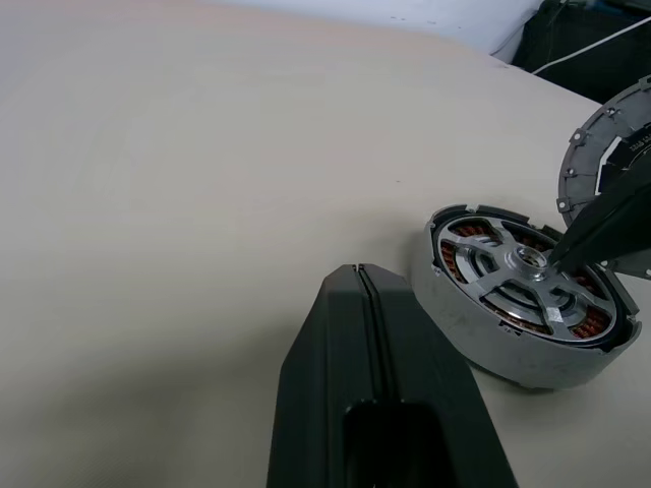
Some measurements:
### Depth reading at the motor housing at pixel [478, 341]?
15.4 centimetres

### need distance the motor housing at pixel [478, 341] to the grey round disc at pixel [595, 153]
9.3 centimetres

### distance camera the grey round disc at pixel [595, 153]
16.4 centimetres

